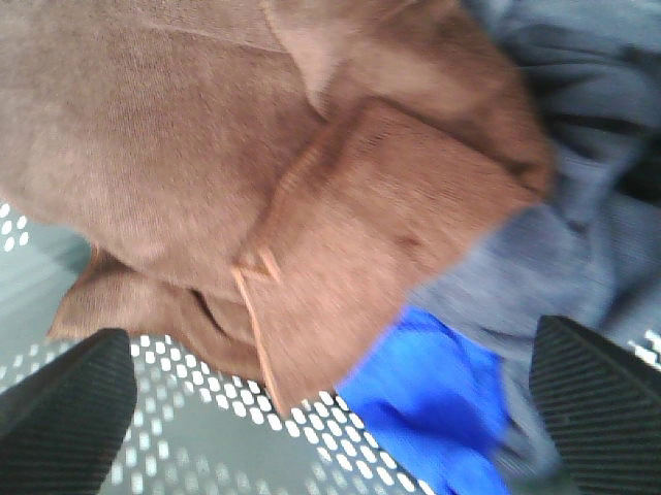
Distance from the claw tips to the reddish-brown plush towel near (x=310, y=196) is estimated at 100 mm.
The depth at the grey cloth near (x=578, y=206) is 208 mm.
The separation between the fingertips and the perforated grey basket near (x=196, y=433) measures 165 mm.
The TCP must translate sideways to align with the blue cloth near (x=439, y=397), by 57 mm to the right.
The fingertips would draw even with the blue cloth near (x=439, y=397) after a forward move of 105 mm.
